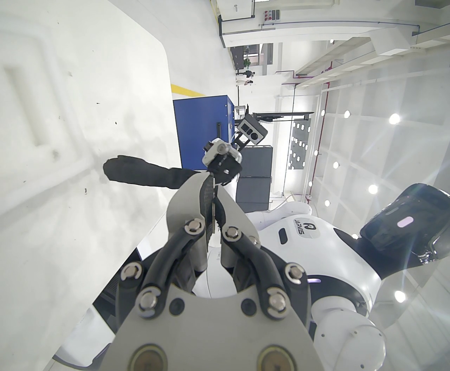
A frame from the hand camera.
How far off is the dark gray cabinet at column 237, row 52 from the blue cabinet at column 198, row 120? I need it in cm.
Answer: ~692.1 cm
